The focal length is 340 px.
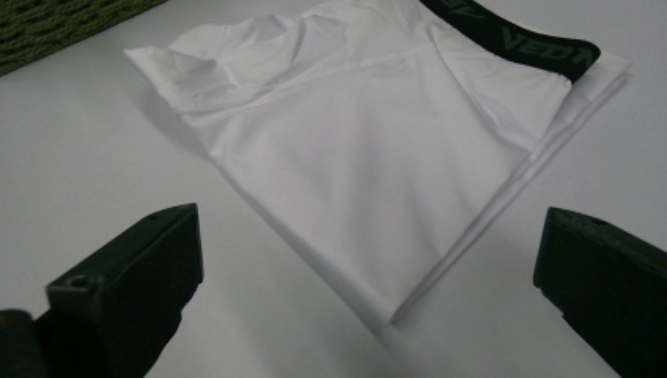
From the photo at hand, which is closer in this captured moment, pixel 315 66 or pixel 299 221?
pixel 299 221

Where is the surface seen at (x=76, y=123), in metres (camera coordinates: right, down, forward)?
(-0.174, -0.045, 0.231)

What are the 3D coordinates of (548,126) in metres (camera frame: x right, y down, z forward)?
(0.117, -0.034, 0.184)

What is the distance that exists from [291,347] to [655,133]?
0.221 m

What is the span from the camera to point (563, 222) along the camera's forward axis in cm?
7.6

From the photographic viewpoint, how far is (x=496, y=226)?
162mm

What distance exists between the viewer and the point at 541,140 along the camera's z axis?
7.20 inches

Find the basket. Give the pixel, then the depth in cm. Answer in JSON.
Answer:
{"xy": [54, 24], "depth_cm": 26.8}

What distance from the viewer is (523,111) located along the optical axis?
0.190 metres

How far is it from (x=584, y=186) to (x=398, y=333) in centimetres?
12.1

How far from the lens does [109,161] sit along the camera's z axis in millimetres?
209

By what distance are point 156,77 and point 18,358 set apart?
19.2 cm

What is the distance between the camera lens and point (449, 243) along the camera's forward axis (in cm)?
15.4

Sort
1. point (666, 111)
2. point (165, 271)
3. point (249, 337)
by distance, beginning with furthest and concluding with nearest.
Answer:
point (666, 111) → point (249, 337) → point (165, 271)

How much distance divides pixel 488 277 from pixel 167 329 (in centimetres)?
12.9

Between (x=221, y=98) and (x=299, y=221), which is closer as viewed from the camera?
(x=299, y=221)

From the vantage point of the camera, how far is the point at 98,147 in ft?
0.711

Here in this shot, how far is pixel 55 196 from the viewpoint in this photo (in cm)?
19.8
